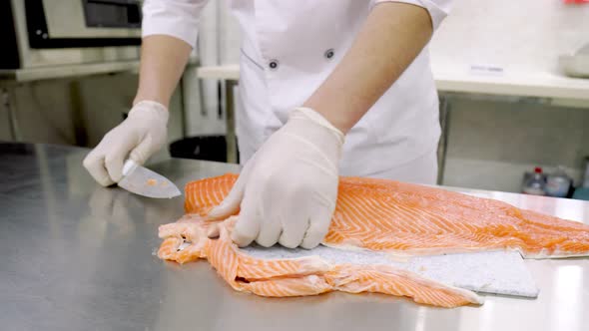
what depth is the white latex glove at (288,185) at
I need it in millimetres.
Approx. 734mm.
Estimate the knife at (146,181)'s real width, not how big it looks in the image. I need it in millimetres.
Approx. 41mm.
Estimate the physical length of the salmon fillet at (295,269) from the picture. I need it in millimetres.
Approx. 376mm.
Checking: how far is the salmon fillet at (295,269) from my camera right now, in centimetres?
Approx. 69.8cm.
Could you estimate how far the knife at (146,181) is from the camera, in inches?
Approx. 37.3in.
